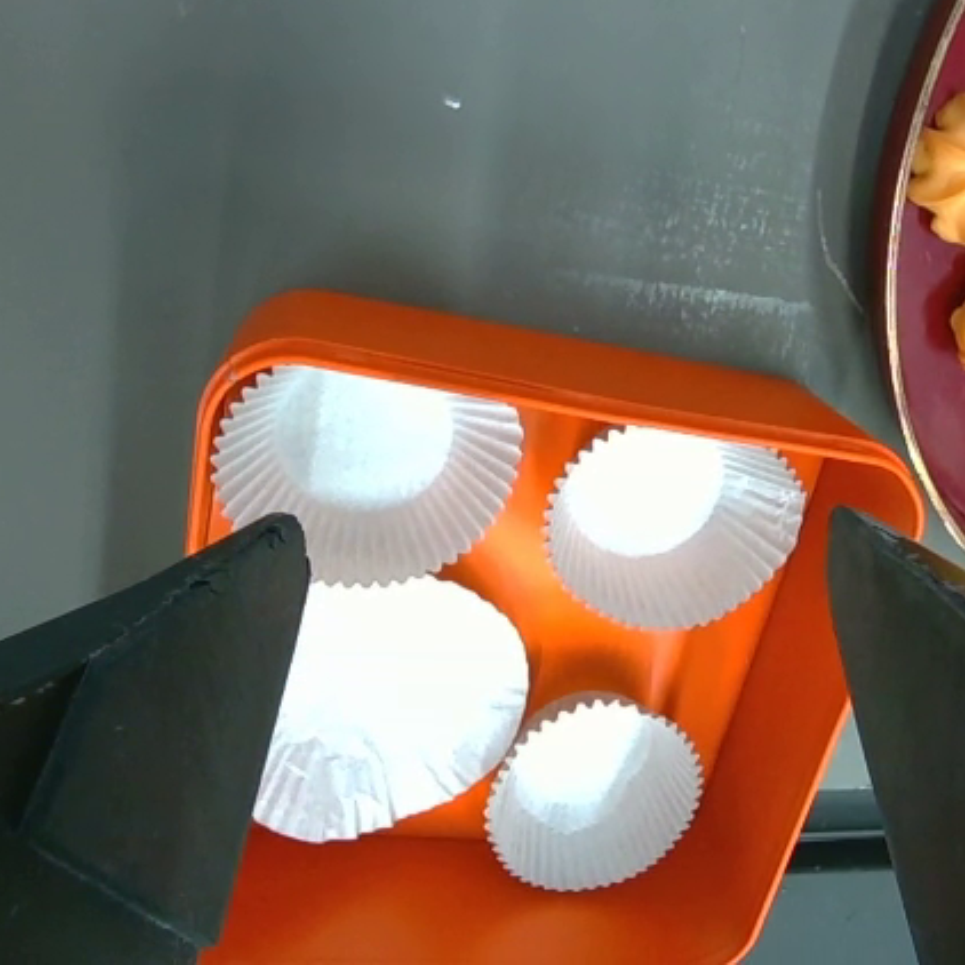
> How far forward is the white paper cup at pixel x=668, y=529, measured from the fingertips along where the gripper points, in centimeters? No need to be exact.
The white paper cup at pixel x=668, y=529: 7 cm.
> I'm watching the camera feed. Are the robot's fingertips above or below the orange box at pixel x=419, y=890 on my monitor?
The robot's fingertips appear above the orange box at pixel x=419, y=890 in the shot.
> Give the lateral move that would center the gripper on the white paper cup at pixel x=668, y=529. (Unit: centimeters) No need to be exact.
Roughly 3 cm right for the white paper cup at pixel x=668, y=529.
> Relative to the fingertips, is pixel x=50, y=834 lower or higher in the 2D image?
In the 2D image, pixel x=50, y=834 appears lower than the fingertips.
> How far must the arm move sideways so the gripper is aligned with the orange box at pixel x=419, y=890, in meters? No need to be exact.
That's 0.05 m left.
